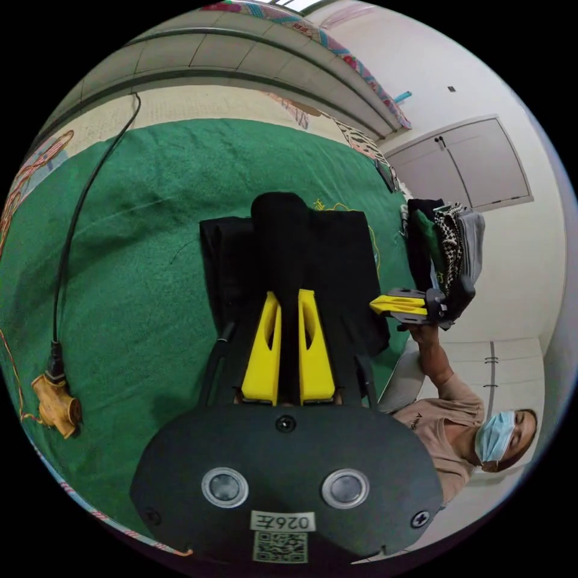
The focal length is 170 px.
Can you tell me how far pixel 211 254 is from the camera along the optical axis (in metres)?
0.19

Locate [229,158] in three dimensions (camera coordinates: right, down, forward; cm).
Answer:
(-9.7, -21.3, 20.5)

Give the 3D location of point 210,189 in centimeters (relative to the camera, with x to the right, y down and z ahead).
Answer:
(-11.3, -14.6, 19.4)

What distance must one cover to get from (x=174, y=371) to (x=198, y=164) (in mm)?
273

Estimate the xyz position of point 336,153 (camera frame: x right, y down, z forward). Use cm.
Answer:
(13.4, -41.6, 39.1)

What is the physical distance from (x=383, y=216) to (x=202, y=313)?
2.125 ft

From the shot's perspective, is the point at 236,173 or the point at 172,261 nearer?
the point at 172,261

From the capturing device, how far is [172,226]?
0.567ft

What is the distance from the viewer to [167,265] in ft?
0.55

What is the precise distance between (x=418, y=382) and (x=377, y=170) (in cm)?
89.0

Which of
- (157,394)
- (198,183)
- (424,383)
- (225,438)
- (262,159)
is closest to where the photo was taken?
(225,438)

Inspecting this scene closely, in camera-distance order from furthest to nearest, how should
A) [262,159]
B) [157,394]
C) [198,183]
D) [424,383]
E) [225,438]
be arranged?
1. [424,383]
2. [262,159]
3. [198,183]
4. [157,394]
5. [225,438]

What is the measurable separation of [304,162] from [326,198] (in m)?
0.10

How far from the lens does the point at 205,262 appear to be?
0.19m

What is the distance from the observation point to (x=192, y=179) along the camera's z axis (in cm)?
17.5

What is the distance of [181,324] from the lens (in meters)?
0.17

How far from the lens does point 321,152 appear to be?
1.136 feet

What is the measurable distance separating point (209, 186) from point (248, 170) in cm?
7.5

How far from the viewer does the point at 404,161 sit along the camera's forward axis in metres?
1.55

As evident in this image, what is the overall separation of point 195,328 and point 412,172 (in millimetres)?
2809

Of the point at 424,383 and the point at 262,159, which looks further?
the point at 424,383

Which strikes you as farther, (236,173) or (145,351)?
(236,173)

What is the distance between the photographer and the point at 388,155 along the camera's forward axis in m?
1.62
